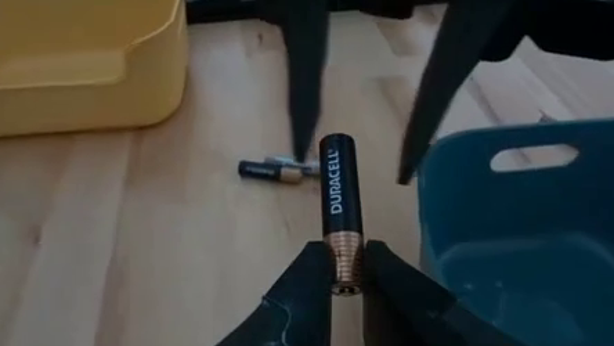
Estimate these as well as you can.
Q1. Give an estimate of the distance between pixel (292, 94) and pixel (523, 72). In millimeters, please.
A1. About 336 mm

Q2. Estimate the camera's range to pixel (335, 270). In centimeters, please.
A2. About 10.1 cm

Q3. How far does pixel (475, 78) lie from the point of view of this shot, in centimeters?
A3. About 39.7 cm

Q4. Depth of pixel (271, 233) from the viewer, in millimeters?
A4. About 276 mm

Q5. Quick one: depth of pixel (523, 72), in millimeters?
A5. About 403 mm

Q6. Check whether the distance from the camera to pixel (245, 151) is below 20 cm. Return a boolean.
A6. False

